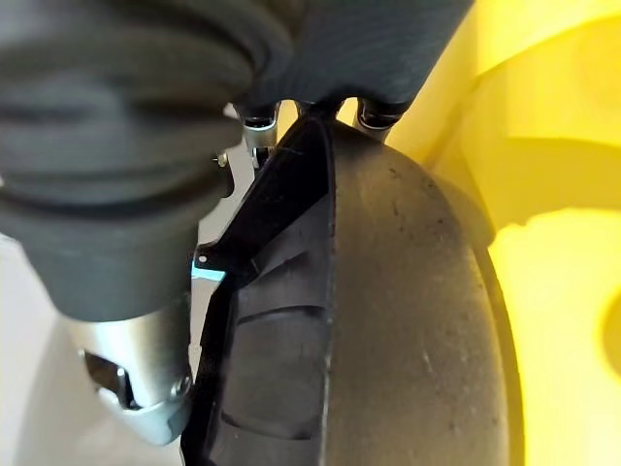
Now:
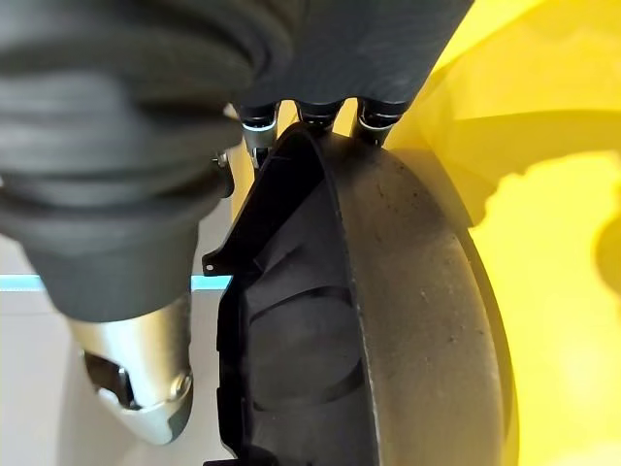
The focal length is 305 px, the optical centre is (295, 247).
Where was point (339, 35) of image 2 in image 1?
on the gripper
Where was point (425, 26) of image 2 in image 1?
on the gripper
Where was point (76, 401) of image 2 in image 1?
[52, 365]
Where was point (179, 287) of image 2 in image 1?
on the gripper
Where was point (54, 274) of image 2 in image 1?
on the gripper
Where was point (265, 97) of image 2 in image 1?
on the gripper
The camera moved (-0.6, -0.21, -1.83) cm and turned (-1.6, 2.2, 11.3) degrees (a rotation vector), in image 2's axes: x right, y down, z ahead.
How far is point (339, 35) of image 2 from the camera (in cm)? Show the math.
Match in image 1: it moves with the camera, so can't triangulate
Depth: about 6.6 cm
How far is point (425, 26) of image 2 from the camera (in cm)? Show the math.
Match in image 1: it moves with the camera, so can't triangulate
Depth: about 6.6 cm
